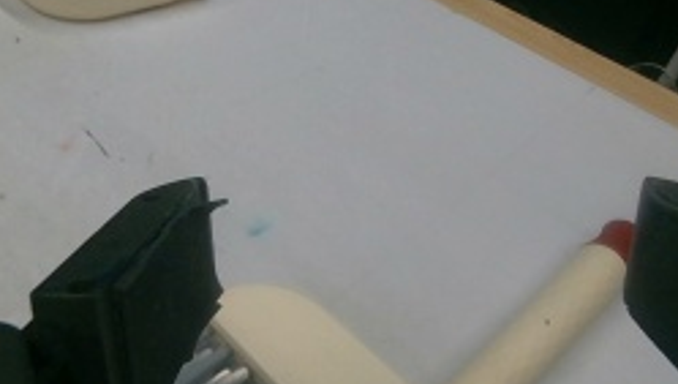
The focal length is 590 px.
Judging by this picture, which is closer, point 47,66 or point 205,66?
point 47,66

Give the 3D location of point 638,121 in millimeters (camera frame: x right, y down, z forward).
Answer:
(194, -46, 372)

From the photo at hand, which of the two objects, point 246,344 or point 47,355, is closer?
point 47,355

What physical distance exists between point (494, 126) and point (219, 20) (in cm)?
18.2

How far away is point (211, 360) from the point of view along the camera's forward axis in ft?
0.61

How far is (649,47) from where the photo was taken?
1.55m

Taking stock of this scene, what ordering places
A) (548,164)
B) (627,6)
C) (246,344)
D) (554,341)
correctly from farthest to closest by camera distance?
(627,6), (548,164), (554,341), (246,344)

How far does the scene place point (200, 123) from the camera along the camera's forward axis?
294mm

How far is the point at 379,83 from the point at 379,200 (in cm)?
10.4

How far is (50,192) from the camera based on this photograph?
0.804 feet

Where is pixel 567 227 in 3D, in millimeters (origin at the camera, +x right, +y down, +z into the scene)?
(112, 17, 283)

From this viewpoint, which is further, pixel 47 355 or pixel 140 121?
pixel 140 121

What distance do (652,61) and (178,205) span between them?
68.67 inches

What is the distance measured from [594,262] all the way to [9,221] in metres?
0.23

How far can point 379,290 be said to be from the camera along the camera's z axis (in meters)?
0.23

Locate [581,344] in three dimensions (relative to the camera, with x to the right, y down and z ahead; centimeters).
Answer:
(9.7, 6.1, 23.0)

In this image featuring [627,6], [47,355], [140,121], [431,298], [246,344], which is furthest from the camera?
[627,6]

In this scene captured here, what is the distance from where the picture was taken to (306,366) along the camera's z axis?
0.18m

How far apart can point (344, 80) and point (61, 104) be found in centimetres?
14.9

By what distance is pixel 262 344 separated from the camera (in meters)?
0.18

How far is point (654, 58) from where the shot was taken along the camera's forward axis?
60.91 inches

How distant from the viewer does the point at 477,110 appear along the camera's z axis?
34.9cm

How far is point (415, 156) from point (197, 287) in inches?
8.85
